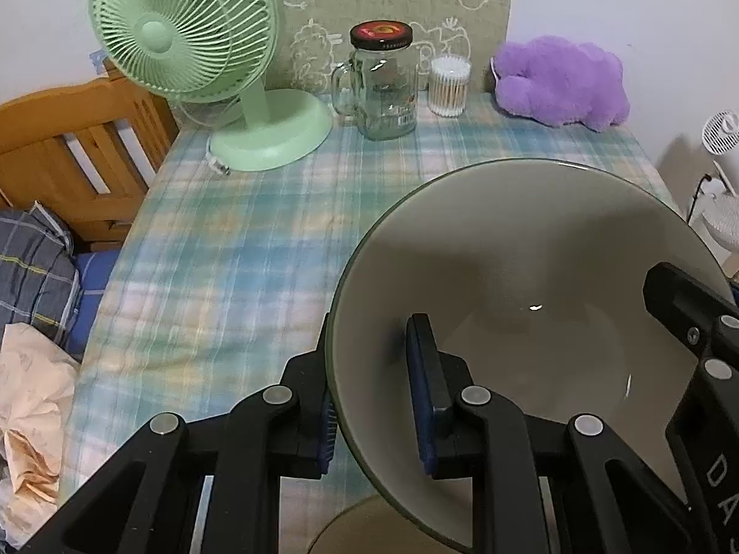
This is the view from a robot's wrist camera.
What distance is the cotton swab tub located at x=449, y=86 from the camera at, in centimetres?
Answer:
46.1
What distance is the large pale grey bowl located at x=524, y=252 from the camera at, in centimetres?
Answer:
13.9
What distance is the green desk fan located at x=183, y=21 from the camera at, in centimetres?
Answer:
25.1
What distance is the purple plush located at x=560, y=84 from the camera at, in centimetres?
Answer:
43.9
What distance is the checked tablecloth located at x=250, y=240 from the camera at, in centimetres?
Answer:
37.4
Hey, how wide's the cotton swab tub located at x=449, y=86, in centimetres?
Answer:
5.4
